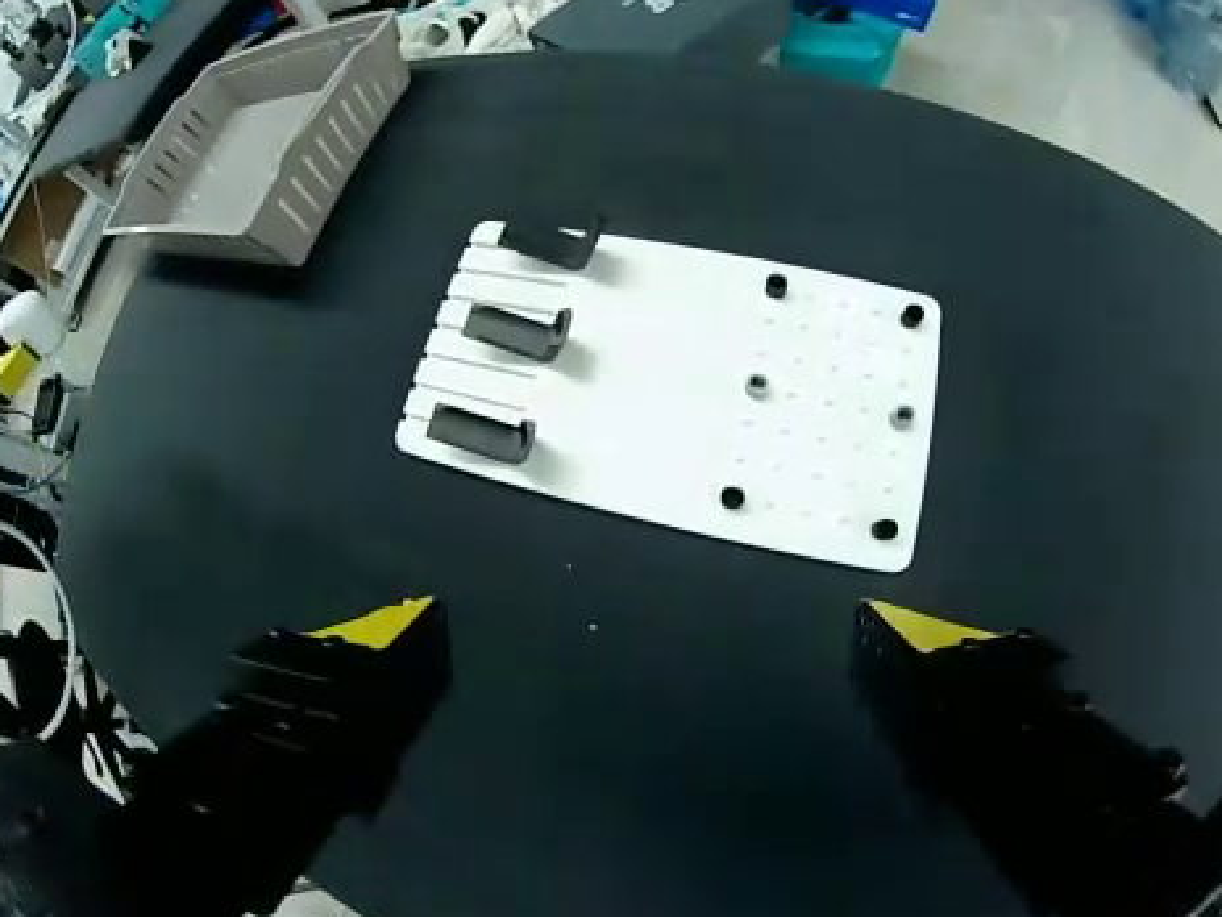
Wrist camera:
1. Verify: width of the board > 90 millimetres?
1) Yes 2) No
1
